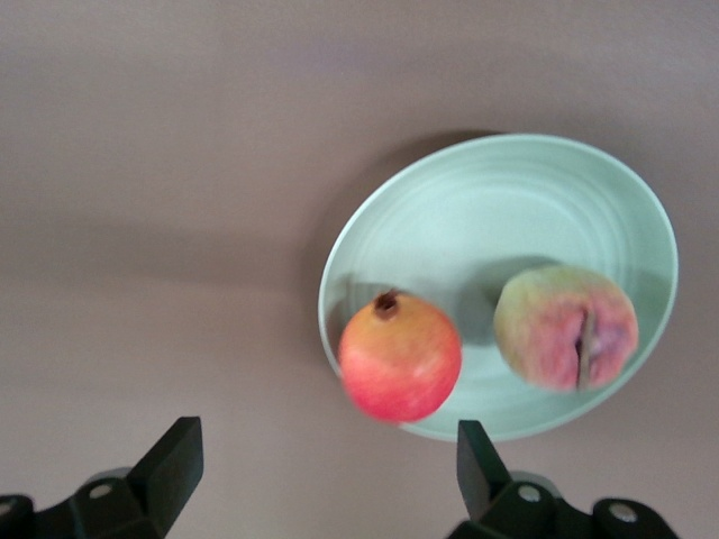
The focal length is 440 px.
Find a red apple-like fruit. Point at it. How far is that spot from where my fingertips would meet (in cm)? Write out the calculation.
Where the fingertips would meet: pixel (333, 429), depth ≈ 16.4 cm
Red apple-like fruit: pixel (399, 357), depth ≈ 23.3 cm
Forward = object depth - fingertip depth = 23.3 - 16.4 = 6.9 cm
Right of the fingertips ≈ 3.1 cm
Down from the fingertips ≈ -1.3 cm
Distance = √(forward² + right² + down²) = √(6.9² + 3.1² + (-1.3)²) = 7.7 cm
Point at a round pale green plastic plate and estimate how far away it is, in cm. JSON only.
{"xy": [472, 215], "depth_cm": 27.5}
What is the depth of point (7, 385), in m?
0.337
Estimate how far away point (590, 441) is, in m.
0.360
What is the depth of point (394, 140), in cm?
25.9
